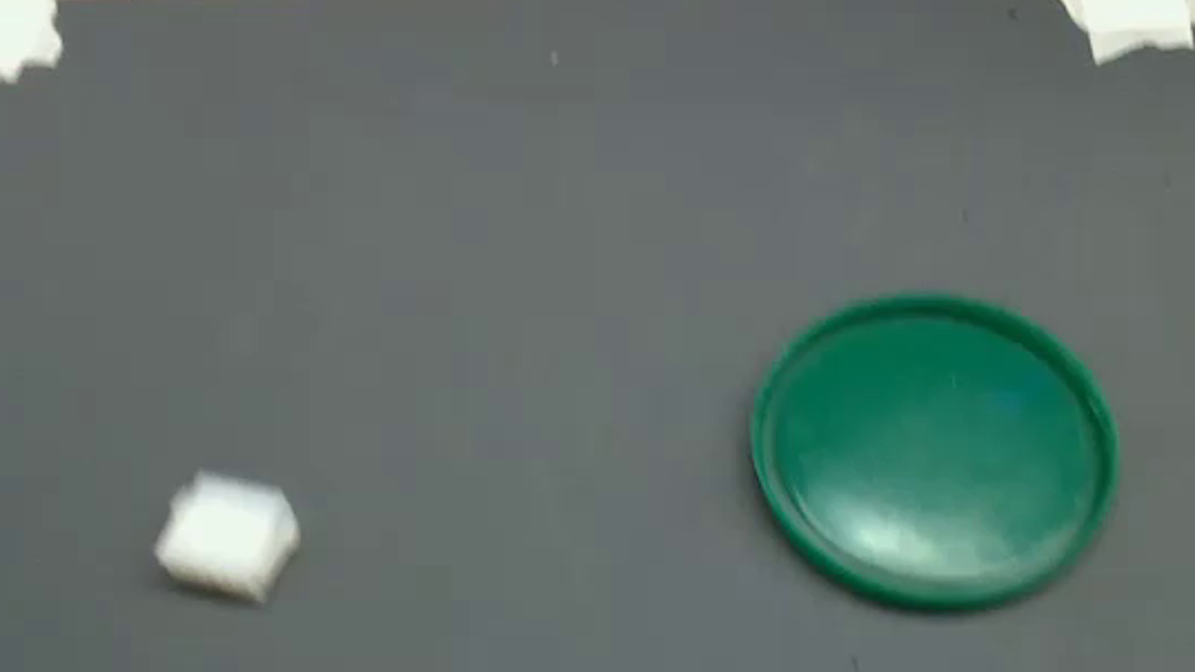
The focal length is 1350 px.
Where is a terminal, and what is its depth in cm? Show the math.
Location: (228, 535)
Edges: (165, 520), (295, 552)
Apparent size = √((295 − 165)² + (552 − 520)²) = 134 px
Actual size ≈ 3.1 cm
Distance from the camera = focal length × actual size ÷ apparent size = 1350 × 3.1 ÷ 134 = 31.2 cm
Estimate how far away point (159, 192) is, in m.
0.393
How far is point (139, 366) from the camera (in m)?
0.361
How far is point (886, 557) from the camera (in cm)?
31.0
